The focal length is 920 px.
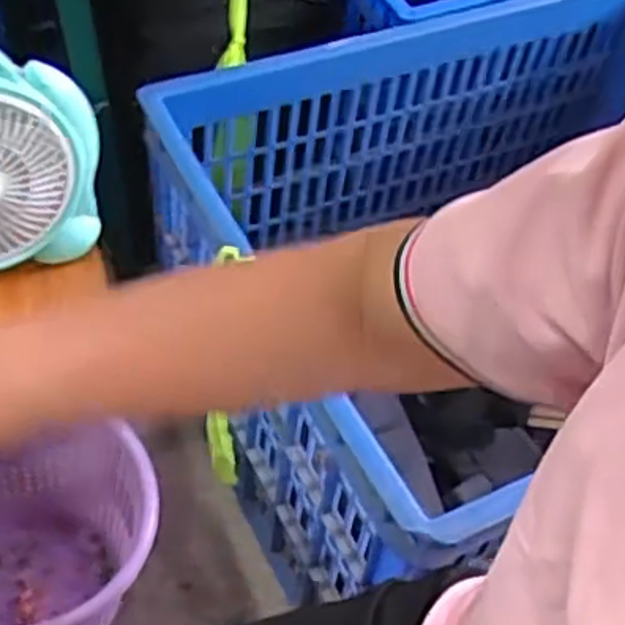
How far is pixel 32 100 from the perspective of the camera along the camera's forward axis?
815 millimetres

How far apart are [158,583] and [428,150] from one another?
702mm

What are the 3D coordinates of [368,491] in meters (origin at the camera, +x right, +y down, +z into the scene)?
(0.048, 0.155, 0.802)

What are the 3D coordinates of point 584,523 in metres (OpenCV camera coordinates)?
(0.081, 0.063, 0.280)

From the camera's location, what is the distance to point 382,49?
114.0cm

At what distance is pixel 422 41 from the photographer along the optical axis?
116.5 centimetres

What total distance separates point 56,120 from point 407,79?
1.719 feet

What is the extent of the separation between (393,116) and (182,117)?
316 millimetres

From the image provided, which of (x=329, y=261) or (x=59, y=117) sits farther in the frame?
(x=59, y=117)

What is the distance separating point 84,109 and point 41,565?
0.612 meters

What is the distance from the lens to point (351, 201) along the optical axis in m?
1.319

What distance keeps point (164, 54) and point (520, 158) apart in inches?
22.38

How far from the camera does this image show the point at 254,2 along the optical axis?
1171 millimetres

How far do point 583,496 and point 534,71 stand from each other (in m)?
1.127

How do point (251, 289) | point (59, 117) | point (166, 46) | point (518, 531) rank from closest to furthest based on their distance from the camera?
point (518, 531), point (251, 289), point (59, 117), point (166, 46)

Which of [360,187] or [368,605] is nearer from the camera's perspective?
[368,605]

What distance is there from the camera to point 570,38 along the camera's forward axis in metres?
1.287

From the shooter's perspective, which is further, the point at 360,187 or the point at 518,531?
the point at 360,187

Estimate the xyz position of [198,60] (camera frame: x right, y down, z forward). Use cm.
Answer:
(-14.8, -32.5, 117.3)

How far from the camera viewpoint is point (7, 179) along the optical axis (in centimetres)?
83.4

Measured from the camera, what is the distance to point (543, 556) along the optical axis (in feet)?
1.010

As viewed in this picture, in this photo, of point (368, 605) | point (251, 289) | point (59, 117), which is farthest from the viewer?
point (59, 117)

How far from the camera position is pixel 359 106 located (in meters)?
1.194
